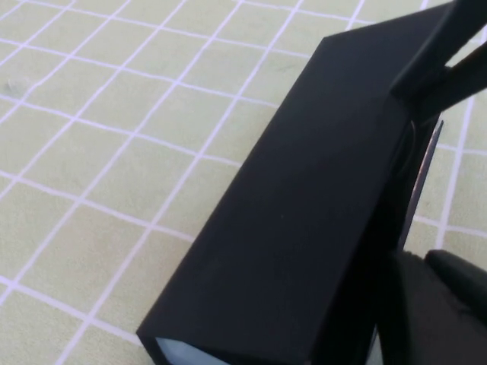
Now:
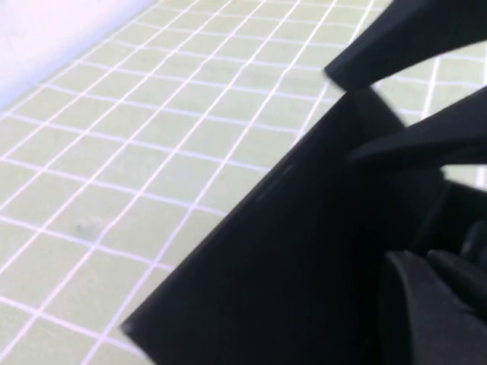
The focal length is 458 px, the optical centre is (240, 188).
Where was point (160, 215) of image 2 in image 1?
[86, 76]
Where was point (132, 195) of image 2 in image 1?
[62, 58]
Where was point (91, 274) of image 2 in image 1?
[14, 126]
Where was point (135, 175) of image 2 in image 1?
[68, 40]
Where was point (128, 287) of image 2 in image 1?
[47, 137]
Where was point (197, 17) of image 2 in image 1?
out of view
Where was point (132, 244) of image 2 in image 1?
[55, 101]
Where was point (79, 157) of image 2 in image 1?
[16, 24]
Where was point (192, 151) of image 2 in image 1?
[128, 18]
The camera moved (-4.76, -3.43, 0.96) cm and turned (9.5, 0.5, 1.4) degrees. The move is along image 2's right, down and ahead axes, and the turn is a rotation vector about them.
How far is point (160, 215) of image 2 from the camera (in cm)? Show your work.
In image 1: (86, 76)
Lens distortion: small
Corrected for the turn = (86, 76) rotated by (-9.5, -0.5, -1.4) degrees = (84, 158)
Disparity in x = 84 - 160 = -76 px
Pixels from centre = 84 - 240 = -156 px
Depth = (focal length * move right - pixels from centre * move ahead) / disparity = (458 * (-4.76) - (-156) * 0.96) / (-76) = (-2180.08 - (-149.76)) / (-76) = -2030.32 / (-76) = 26.7 cm
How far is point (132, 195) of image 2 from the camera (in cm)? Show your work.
In image 1: (62, 58)
Lens distortion: small
Corrected for the turn = (62, 58) rotated by (-9.5, -0.5, -1.4) degrees = (61, 141)
Disparity in x = 61 - 132 = -71 px
Pixels from centre = 61 - 240 = -179 px
Depth = (focal length * move right - pixels from centre * move ahead) / disparity = (458 * (-4.76) - (-179) * 0.96) / (-71) = (-2180.08 - (-171.84)) / (-71) = -2008.24 / (-71) = 28.3 cm
